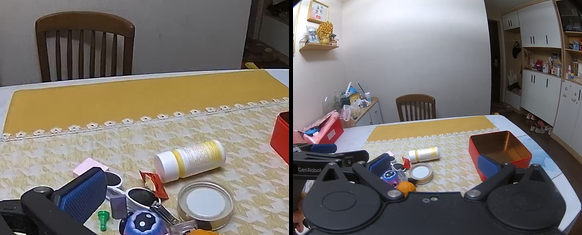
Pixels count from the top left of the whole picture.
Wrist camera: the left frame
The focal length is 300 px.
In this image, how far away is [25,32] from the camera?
124.0 cm

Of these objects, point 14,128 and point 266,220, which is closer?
point 266,220

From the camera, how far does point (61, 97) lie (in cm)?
66.4

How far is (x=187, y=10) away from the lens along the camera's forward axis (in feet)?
4.583

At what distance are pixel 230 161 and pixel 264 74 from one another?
15.94 inches

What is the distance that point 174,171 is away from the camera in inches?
17.10

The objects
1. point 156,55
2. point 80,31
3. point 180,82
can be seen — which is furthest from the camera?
point 156,55

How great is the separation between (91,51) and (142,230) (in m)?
1.074

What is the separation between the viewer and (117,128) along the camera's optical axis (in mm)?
572

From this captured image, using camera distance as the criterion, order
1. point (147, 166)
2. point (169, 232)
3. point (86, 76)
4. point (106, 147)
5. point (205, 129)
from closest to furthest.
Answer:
point (169, 232), point (147, 166), point (106, 147), point (205, 129), point (86, 76)

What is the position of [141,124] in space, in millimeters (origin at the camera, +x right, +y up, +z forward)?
(-6, -13, 587)

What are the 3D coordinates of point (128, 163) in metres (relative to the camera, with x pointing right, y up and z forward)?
(-0.028, -0.074, 0.495)

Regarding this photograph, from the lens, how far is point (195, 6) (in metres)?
1.396

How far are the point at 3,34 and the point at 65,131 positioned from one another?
89.5 cm

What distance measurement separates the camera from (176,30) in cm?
143.5

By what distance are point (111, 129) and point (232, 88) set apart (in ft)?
1.067

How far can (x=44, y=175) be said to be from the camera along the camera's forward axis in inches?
18.22

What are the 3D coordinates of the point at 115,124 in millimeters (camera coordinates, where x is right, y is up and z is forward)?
(-56, -13, 586)

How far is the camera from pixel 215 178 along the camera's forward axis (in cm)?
46.2

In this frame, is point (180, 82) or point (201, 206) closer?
point (201, 206)

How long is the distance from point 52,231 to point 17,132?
526 mm

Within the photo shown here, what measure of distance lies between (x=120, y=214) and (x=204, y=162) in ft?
0.484

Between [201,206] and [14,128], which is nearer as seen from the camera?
[201,206]
